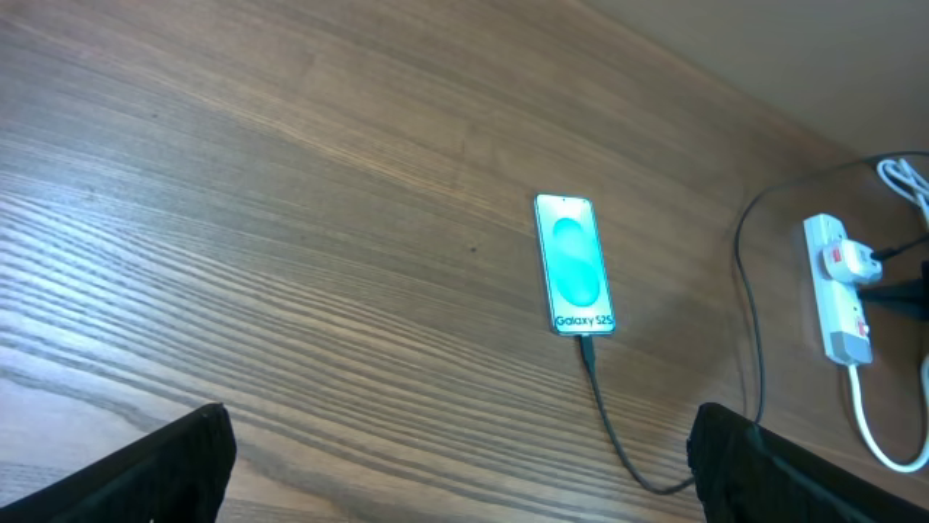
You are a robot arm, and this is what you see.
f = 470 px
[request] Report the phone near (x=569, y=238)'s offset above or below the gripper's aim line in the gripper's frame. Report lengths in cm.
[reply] The TCP, moving up or down in gripper coordinates to center on the phone near (x=569, y=238), needs to go 11.7 centimeters down.
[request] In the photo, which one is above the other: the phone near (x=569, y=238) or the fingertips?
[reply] The phone near (x=569, y=238) appears above the fingertips in the photo.
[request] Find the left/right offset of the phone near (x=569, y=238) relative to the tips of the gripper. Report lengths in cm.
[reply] 10.6 centimeters to the right to line up with the phone near (x=569, y=238).
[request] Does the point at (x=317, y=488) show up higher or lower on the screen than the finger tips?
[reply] In the 2D image, the point at (x=317, y=488) appears lower than the finger tips.
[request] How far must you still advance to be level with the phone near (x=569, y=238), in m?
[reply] Something like 0.371 meters.
